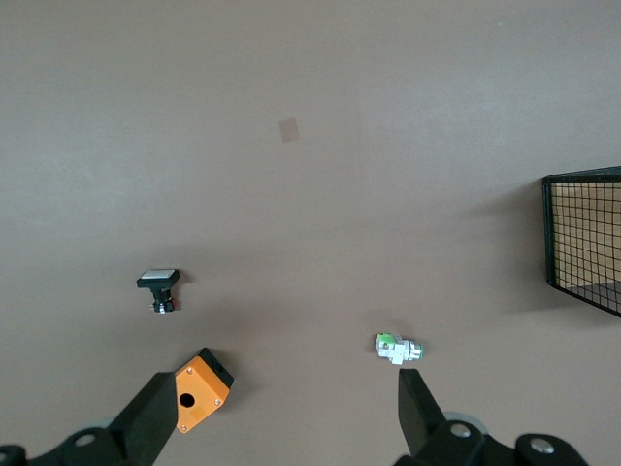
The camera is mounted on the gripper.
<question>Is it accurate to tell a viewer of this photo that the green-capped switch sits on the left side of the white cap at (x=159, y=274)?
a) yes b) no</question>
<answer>b</answer>
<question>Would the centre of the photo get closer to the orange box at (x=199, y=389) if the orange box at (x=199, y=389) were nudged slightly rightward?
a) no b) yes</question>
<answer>b</answer>
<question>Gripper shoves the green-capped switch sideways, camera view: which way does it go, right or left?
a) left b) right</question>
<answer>b</answer>
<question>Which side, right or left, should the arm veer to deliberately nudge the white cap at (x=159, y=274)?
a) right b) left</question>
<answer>b</answer>
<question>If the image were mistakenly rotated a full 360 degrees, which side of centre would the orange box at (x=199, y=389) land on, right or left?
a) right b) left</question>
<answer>b</answer>
